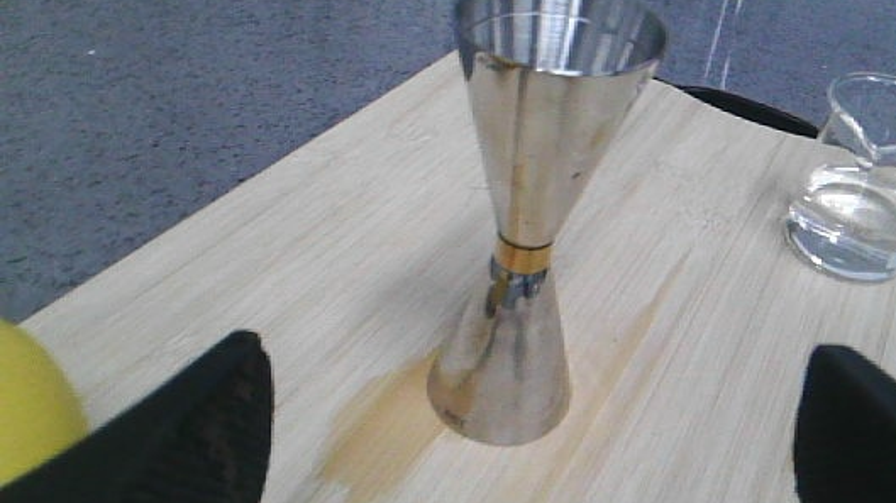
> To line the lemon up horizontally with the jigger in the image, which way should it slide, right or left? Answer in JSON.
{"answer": "right"}
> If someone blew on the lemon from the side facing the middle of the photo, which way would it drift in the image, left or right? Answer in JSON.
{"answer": "left"}
